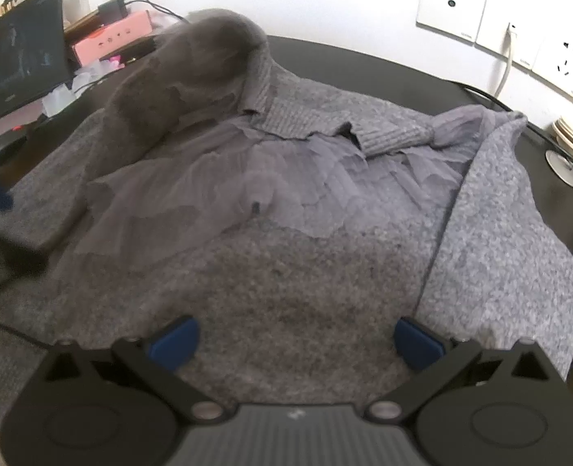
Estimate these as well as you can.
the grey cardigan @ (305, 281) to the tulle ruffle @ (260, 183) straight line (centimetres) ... 7.2
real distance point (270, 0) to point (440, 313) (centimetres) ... 46.3
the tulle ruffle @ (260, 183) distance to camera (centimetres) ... 19.0
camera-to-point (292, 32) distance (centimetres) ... 38.4
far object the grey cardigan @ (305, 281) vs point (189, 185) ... point (189, 185)
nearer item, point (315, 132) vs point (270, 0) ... point (315, 132)
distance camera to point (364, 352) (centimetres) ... 13.2
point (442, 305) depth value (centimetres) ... 13.7
